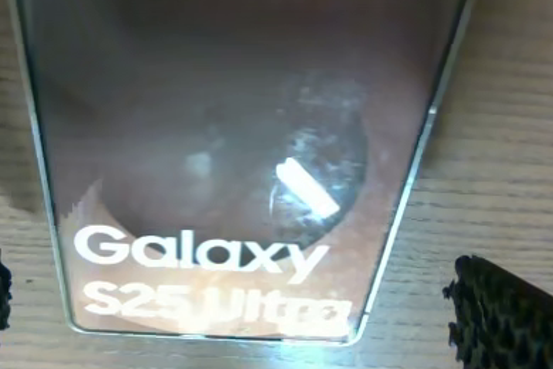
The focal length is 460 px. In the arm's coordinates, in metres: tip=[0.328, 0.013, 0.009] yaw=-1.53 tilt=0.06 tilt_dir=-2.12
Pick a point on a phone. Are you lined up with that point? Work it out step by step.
Phone: at (236, 75)
Going straight down, the gripper lands at: (232, 244)
Gap right in the image: about 0.001 m
Gap up in the image: about 0.042 m
Image right, in the arm's axes = (cos(yaw), sin(yaw)) = (cos(-1.53), sin(-1.53)) = (0.041, -0.999)
Image up, in the arm's axes = (-sin(yaw), cos(yaw)) = (0.999, 0.041)
Move = gap right * image right + gap up * image up = 0.001 * (0.041, -0.999) + 0.042 * (0.999, 0.041) = (0.042, 0.001) m
Goal = tip + move = (0.328, 0.013) + (0.042, 0.001) = (0.370, 0.014) m
Length of the move = sqrt(0.042^2 + 0.001^2) = 0.042 m
Lined up (within 0.02 m)? 0.042 >= 0.02, so no
